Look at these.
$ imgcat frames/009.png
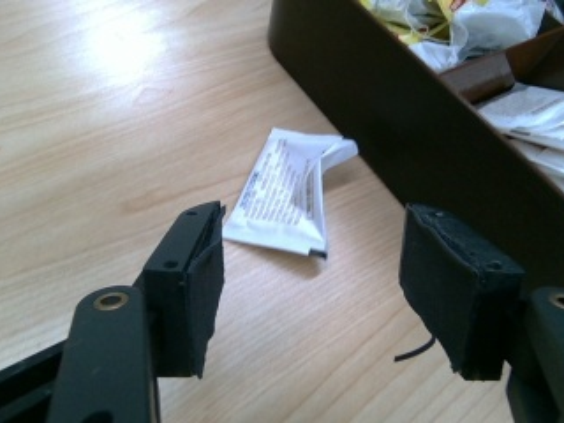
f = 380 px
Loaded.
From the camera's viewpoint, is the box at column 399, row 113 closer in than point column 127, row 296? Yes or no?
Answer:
no
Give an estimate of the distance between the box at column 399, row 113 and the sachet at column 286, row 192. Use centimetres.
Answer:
6.0
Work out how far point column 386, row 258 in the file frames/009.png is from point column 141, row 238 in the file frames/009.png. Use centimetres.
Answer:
10.6
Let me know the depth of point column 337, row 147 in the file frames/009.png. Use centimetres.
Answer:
17.2
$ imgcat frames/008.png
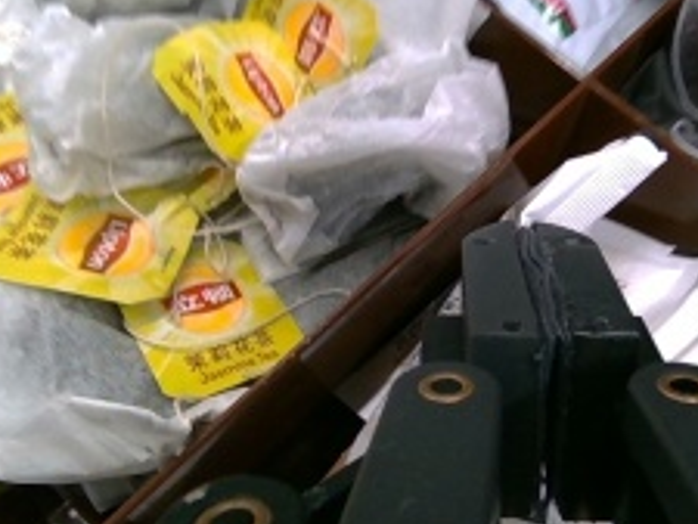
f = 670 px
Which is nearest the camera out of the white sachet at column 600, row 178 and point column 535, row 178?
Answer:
white sachet at column 600, row 178
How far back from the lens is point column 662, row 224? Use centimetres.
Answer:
13.5
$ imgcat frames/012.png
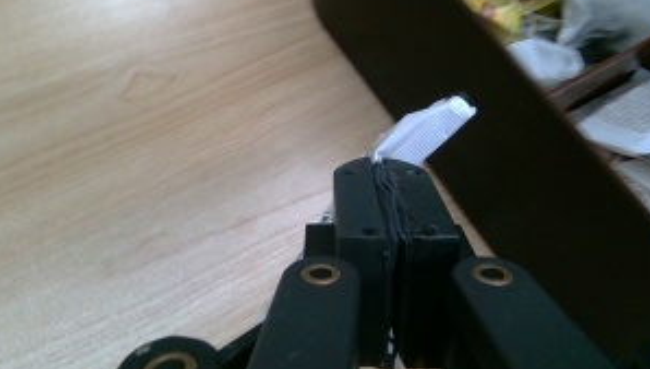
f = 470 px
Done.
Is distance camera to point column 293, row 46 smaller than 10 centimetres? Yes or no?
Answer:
no
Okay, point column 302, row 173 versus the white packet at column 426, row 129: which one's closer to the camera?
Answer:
white packet at column 426, row 129
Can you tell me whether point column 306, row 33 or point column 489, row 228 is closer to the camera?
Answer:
point column 489, row 228
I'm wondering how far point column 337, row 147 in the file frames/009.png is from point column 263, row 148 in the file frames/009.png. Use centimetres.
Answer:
3.8
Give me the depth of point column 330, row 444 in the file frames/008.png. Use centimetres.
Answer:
13.5
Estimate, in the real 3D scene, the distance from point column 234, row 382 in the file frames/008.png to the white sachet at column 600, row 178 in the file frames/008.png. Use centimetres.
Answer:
7.2
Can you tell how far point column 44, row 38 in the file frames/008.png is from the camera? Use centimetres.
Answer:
11.9
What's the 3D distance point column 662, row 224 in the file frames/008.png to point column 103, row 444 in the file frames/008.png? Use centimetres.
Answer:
11.1
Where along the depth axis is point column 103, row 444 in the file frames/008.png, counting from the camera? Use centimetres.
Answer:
10.0
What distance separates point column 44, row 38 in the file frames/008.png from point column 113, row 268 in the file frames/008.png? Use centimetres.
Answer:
4.0
